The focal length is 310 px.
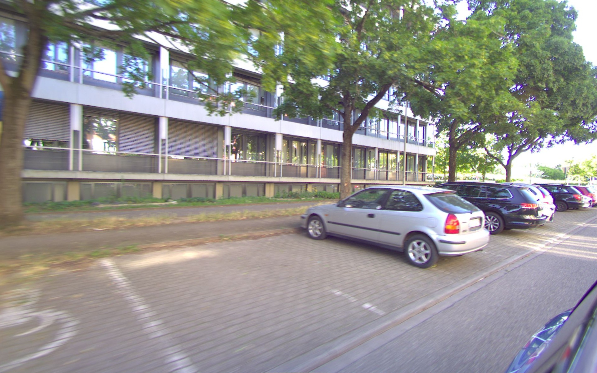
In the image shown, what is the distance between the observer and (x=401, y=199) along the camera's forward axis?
6.91m

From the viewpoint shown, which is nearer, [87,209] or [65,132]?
[87,209]

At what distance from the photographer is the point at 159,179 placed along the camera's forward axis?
16.6 m

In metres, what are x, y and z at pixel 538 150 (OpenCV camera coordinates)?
(23.76, -3.05, 30.06)

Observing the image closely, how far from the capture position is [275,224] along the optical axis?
826cm

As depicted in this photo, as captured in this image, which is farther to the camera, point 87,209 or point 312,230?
point 87,209

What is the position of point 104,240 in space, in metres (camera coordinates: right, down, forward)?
(-3.62, 1.06, 5.89)

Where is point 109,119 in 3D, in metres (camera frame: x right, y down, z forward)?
(-9.40, -3.10, 15.68)

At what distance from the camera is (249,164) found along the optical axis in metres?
21.0

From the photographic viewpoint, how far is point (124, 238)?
6125mm

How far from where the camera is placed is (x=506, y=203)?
876cm

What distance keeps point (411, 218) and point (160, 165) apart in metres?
15.2

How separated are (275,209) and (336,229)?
4.98 m

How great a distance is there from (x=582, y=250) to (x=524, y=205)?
1741 millimetres

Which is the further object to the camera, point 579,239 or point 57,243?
point 579,239

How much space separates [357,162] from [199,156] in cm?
1571

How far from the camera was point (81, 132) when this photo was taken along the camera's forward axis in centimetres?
1398

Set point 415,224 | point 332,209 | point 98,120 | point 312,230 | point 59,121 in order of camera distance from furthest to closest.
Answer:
point 98,120
point 59,121
point 312,230
point 332,209
point 415,224

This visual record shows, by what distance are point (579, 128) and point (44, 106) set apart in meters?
31.6

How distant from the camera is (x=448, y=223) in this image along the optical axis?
5133 mm

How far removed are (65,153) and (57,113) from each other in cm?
180

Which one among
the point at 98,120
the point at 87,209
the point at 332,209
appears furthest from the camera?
the point at 98,120

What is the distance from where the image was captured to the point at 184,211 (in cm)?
1057
